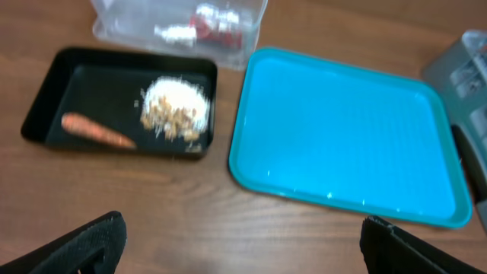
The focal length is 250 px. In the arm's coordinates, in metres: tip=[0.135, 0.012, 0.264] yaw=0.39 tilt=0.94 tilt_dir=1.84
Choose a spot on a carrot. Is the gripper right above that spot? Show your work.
Carrot: pixel (78, 125)
Going straight down, the gripper lands at: (212, 252)
Gap right in the image ≈ -0.202 m
Gap up in the image ≈ 0.161 m
Image right, in the arm's axes = (cos(yaw), sin(yaw)) = (cos(0.39), sin(0.39)) = (0.925, 0.380)
Image up, in the arm's axes = (-sin(yaw), cos(yaw)) = (-0.380, 0.925)
Move = gap right × image right + gap up × image up = -0.202 × (0.925, 0.380) + 0.161 × (-0.380, 0.925) = (-0.248, 0.072) m
Target = tip + move = (0.135, 0.012) + (-0.248, 0.072) = (-0.113, 0.084) m
Length of the move = √((-0.248)² + 0.072²) = 0.258 m
Lined up (within 0.02 m)? 0.258 ≥ 0.02, so no
